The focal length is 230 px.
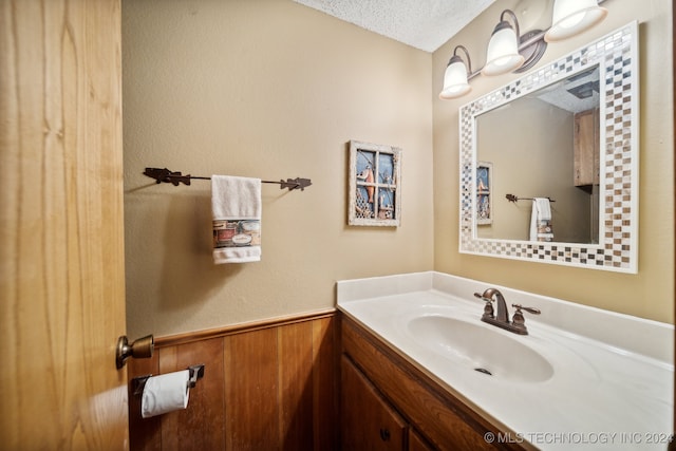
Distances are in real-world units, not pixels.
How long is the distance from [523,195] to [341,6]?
3.80ft

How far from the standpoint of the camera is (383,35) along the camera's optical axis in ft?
4.00

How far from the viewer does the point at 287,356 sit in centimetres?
103

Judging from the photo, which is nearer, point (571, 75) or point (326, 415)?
point (571, 75)

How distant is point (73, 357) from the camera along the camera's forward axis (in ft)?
1.11

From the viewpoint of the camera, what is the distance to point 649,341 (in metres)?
0.65

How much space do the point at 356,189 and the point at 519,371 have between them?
911mm

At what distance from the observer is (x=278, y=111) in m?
1.02

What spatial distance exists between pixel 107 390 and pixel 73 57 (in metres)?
0.58

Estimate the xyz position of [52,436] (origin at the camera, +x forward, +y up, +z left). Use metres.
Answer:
(0.29, -0.26, 0.35)

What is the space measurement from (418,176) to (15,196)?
4.48 feet

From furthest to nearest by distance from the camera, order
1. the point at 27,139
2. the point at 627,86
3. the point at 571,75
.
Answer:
1. the point at 571,75
2. the point at 627,86
3. the point at 27,139

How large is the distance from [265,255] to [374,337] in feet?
1.80

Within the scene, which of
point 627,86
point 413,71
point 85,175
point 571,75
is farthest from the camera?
point 413,71

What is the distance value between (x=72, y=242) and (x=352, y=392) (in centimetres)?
102

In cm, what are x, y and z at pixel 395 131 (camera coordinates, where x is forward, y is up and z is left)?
(126, 51, -31)

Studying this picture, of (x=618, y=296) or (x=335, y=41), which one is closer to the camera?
(x=618, y=296)

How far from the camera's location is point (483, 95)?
110cm

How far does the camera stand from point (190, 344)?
0.89 m

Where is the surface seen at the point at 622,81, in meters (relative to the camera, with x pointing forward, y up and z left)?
(0.69, 0.43, -0.84)

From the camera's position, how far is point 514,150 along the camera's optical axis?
1003 mm

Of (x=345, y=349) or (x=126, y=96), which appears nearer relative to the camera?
(x=126, y=96)

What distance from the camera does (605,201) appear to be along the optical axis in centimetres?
73
